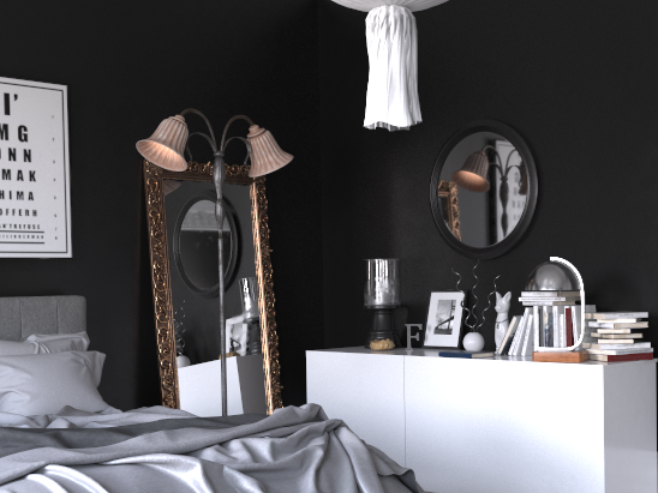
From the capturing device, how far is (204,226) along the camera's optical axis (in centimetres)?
738

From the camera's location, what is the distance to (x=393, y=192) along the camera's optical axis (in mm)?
7632

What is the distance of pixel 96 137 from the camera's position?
6.93 m

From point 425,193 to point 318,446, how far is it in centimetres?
322

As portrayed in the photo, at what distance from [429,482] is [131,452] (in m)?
2.73

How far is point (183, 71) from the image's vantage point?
24.2ft

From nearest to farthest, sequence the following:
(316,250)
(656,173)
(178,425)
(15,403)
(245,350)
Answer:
(178,425), (15,403), (656,173), (245,350), (316,250)

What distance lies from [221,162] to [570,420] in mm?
2660

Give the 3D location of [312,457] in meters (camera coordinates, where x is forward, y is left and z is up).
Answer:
(4.47, 0.07, -0.89)

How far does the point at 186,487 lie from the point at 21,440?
0.69 metres

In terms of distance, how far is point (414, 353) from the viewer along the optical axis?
6834mm

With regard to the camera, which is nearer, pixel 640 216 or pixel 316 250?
pixel 640 216

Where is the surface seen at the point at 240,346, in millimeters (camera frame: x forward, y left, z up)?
(7451, 608, -694)

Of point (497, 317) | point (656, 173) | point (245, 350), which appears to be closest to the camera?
point (656, 173)

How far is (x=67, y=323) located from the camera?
21.5ft

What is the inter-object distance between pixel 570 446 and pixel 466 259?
5.88 feet

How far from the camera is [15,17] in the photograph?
6600 mm

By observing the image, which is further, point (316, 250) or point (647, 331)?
point (316, 250)

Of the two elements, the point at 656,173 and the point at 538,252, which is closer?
the point at 656,173

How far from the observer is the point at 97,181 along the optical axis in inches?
272

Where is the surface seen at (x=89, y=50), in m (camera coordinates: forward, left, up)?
(6.92, 1.49, 1.22)

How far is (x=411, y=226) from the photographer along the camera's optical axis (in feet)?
24.6

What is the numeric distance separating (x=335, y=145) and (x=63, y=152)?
2165mm
